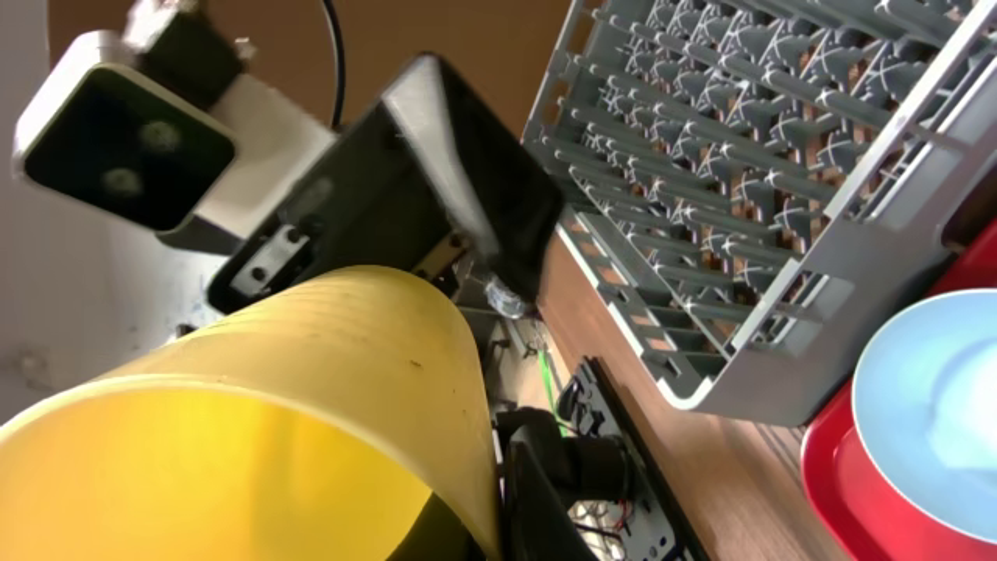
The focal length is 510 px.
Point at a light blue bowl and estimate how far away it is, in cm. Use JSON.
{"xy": [926, 374], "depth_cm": 29.1}
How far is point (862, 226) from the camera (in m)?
0.277
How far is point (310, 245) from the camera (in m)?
0.173
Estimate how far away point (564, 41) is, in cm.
64.0
